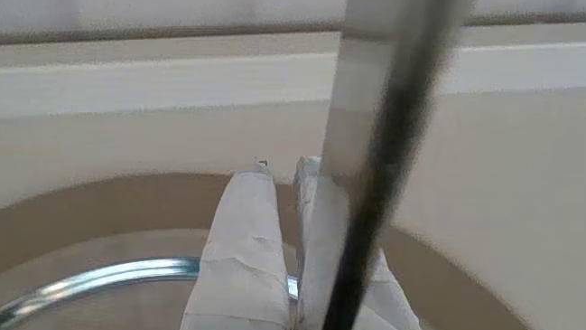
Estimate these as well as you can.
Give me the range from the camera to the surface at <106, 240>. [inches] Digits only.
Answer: 9.1
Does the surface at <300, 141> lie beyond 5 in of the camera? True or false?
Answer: true
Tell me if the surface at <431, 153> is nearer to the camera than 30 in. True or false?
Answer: true
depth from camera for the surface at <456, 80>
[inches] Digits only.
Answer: 12.0
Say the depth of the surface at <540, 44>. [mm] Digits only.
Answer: 299
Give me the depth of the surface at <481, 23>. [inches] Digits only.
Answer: 12.0
